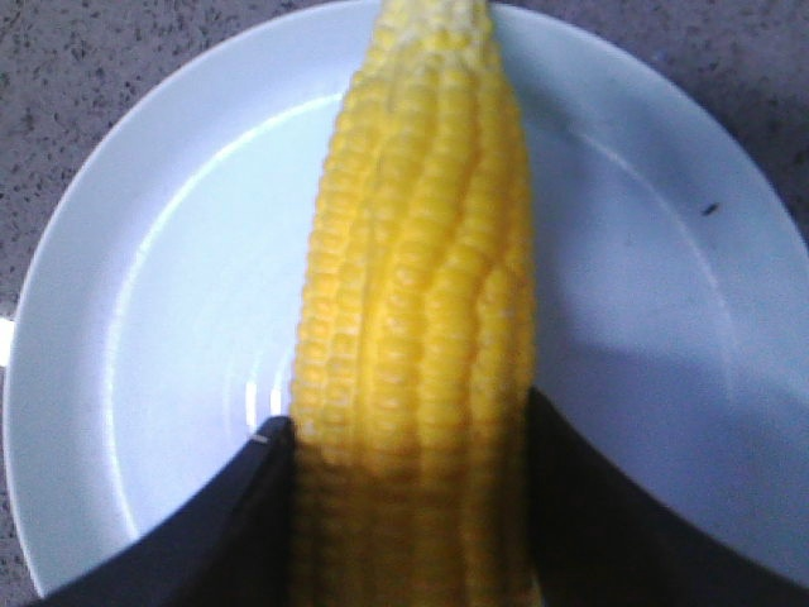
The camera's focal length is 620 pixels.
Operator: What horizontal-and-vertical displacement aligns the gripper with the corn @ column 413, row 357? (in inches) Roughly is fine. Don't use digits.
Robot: left zero inches / up one inch
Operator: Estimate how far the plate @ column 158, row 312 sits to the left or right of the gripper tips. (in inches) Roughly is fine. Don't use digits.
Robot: left three inches
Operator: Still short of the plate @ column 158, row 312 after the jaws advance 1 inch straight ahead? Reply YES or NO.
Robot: YES
